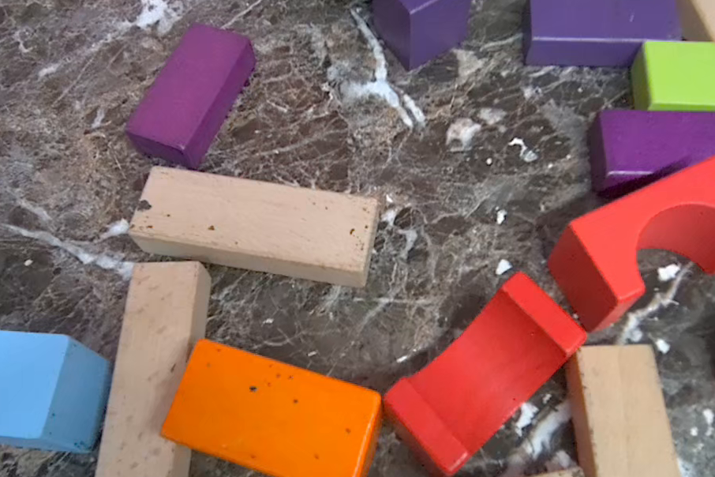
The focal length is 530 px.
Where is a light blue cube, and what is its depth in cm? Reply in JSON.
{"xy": [33, 396], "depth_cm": 15.7}
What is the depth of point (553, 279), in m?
0.20
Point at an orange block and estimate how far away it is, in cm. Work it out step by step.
Pixel: (280, 418)
Edge pixels: (180, 384), (373, 451)
Span in pixels = √((373 − 180)² + (451 − 384)²) = 204 px
Real span ≈ 6.0 cm
Distance from the camera = focal length × real span ÷ span in pixels = 530 × 6.0 ÷ 204 = 15.6 cm
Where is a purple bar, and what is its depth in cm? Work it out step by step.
Pixel: (175, 122)
Edge pixels: (155, 157), (227, 31)
Span in pixels = √((227 − 155)² + (157 − 31)²) = 145 px
Real span ≈ 6.1 cm
Distance from the camera = focal length × real span ÷ span in pixels = 530 × 6.1 ÷ 145 = 22.3 cm
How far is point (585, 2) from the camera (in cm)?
22.5
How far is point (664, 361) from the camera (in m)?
0.18
